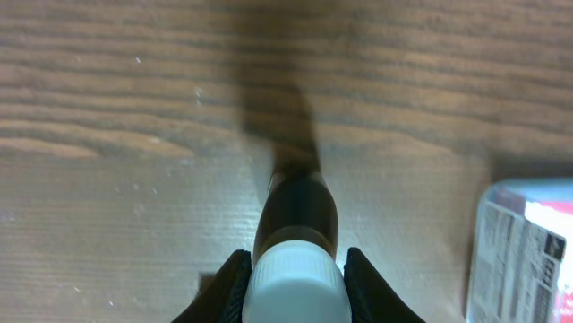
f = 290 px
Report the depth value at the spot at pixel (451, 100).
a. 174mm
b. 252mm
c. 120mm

a

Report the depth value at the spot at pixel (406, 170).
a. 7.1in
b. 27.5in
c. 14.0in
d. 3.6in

a

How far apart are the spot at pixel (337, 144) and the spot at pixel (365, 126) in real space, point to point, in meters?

0.020m

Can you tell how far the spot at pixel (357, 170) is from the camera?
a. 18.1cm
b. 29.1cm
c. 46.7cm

a

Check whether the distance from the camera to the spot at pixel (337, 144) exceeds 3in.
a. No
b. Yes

b

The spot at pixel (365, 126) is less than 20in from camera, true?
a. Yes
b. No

a

